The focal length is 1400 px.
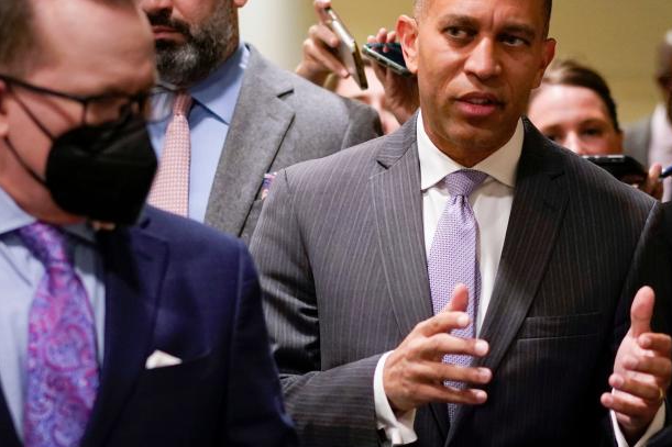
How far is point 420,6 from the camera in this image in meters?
2.43

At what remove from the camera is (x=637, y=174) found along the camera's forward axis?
3060 mm

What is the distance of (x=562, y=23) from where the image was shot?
25.6 ft

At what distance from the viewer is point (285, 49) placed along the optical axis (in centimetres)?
630

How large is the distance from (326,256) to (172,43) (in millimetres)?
800

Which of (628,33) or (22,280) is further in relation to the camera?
(628,33)

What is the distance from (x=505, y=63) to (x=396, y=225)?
0.32 metres

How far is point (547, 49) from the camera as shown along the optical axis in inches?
94.5

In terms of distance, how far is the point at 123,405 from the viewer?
1.73 metres

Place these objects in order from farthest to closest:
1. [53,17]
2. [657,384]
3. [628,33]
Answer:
1. [628,33]
2. [657,384]
3. [53,17]

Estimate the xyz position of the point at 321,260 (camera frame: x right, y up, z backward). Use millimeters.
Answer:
(-23, -62, -2320)

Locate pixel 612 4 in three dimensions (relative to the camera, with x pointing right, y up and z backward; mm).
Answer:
(1544, 1225, -7773)

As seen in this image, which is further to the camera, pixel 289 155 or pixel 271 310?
pixel 289 155

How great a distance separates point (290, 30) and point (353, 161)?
13.7 ft

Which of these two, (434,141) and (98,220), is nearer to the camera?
(98,220)

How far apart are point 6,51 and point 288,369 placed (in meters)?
0.85

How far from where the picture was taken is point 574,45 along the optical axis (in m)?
7.83

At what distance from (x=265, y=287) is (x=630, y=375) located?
64 centimetres

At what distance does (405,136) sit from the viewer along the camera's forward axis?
95.1 inches

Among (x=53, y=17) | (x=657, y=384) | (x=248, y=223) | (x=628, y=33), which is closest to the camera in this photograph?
(x=53, y=17)

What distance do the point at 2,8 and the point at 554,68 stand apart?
2554 millimetres

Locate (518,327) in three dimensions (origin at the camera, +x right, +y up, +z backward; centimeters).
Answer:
(29, -17, -221)

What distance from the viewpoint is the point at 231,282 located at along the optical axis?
1853 mm
